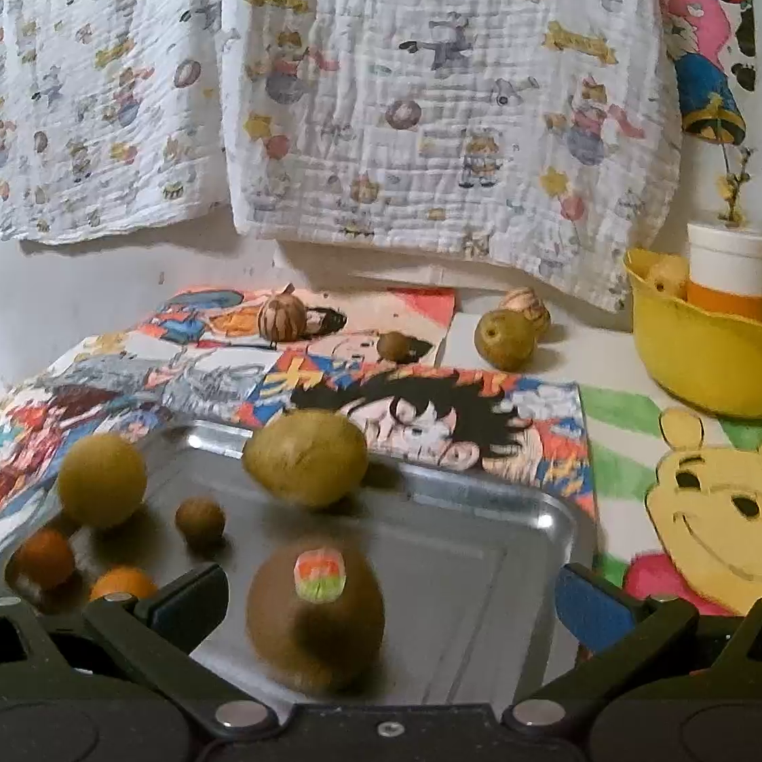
**What's the spatial distance between the yellow round fruit @ (x=104, y=478) and the green fruit @ (x=308, y=456)?
A: 12 cm
B: 18 cm
C: 27 cm
D: 8 cm**
A

**Could a parallel gripper set to 9.3 cm close around the green fruit @ (x=308, y=456)?
A: Yes
B: No**
A

**With the gripper opened to 4 cm, will the sticker @ (x=319, y=570) fit between the fingers?
A: No
B: Yes**
B

**Tell me how far into the scene the yellow round fruit @ (x=104, y=478) sits, measured from the camera.
A: 60 cm
B: 17 cm
C: 39 cm
D: 25 cm**
D

**What depth does the camera see the yellow bowl @ (x=730, y=365) at?
A: 32 cm
B: 20 cm
C: 8 cm
D: 13 cm**
A

**Estimate the distance from the camera to the sticker @ (x=319, y=570).
A: 18 cm
B: 26 cm**
A

**From this vantage point, how far off is the green fruit @ (x=308, y=456)?
A: 26 cm
B: 15 cm**
A

